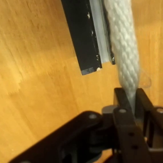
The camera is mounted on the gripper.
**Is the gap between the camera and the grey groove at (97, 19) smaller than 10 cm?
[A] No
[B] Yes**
A

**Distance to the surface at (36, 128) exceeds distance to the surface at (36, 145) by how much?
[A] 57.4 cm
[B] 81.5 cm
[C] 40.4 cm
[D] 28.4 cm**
D

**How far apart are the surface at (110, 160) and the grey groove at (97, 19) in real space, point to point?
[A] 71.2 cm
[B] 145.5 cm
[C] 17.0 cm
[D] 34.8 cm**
C

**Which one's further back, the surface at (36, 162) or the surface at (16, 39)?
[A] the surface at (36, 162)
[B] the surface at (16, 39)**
B

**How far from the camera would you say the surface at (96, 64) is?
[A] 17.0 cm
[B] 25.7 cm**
B

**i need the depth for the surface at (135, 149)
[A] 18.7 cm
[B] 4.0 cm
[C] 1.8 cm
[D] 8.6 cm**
D

